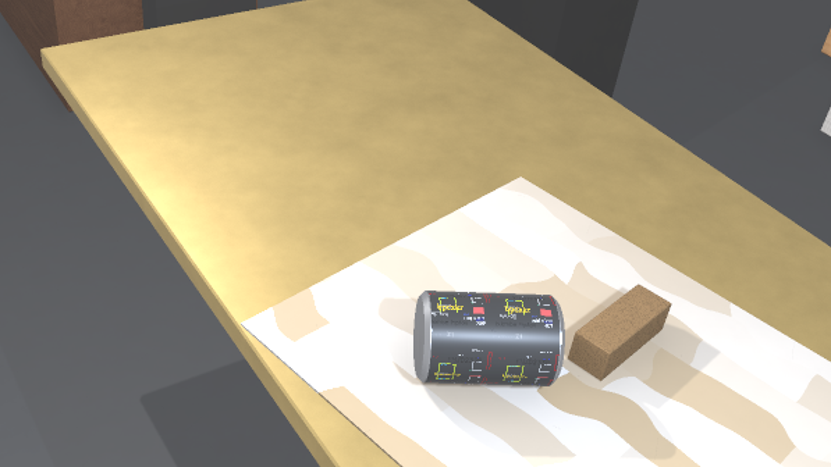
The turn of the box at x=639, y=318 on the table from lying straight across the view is 47 deg.
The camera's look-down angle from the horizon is 37 deg.
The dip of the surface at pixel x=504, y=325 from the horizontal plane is 30 deg.
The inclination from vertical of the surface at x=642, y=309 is 90 deg.
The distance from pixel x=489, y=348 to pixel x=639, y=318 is 15.8 centimeters.
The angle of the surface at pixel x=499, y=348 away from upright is 32 deg.
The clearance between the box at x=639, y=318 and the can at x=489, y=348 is 2.3 centimeters.
